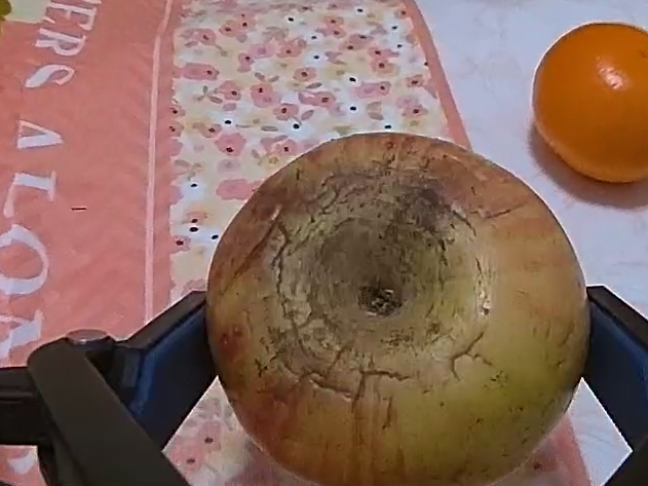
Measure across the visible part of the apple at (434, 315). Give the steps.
Real span ≈ 6.4 cm
Edges: (209, 336), (587, 301)
Span in pixels = √((587 - 209)² + (336 - 301)²) = 380 px
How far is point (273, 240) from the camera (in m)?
0.125
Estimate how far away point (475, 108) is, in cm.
29.8
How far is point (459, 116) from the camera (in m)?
0.296
